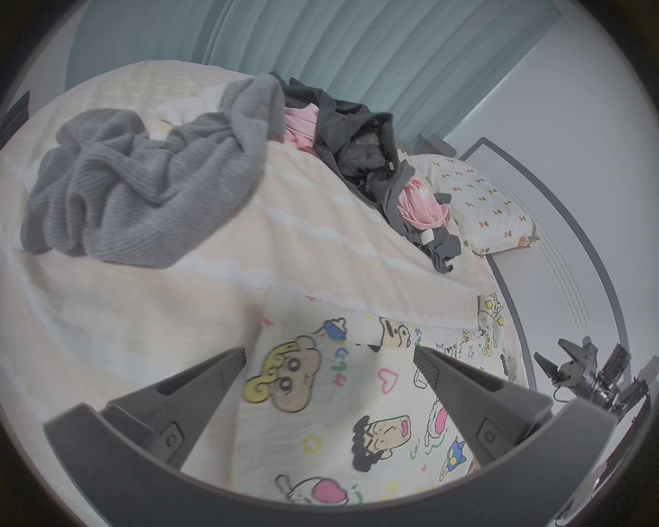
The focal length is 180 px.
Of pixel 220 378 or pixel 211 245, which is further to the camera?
pixel 211 245

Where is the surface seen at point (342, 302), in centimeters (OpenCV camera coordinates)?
(1.2, 3.3, 14.9)

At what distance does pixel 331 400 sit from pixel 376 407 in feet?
0.134

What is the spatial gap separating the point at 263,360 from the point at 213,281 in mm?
60

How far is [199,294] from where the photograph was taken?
0.316ft

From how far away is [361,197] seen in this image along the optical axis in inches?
10.42

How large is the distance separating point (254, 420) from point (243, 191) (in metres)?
0.161

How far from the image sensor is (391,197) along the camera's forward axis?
25.1 centimetres

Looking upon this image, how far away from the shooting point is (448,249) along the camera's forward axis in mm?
292

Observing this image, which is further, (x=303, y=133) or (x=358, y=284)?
(x=303, y=133)

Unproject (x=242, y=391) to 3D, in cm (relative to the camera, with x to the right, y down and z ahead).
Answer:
(-4.8, 7.2, 8.1)

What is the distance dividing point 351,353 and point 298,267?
3.18 inches

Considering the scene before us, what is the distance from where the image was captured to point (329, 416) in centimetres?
9.4

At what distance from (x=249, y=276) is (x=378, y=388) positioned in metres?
0.131

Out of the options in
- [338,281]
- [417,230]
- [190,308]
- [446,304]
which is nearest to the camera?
[190,308]

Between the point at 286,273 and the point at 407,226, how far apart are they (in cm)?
21.8

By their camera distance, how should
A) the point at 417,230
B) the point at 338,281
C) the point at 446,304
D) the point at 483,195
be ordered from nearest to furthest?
the point at 338,281, the point at 446,304, the point at 417,230, the point at 483,195

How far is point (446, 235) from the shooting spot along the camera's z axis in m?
0.312

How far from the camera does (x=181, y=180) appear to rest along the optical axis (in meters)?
0.092

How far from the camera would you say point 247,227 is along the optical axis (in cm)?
13.9

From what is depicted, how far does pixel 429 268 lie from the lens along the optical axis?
0.897 feet

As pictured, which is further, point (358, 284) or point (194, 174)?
point (358, 284)

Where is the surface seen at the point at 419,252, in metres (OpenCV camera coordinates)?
(0.155, -0.019, 0.282)
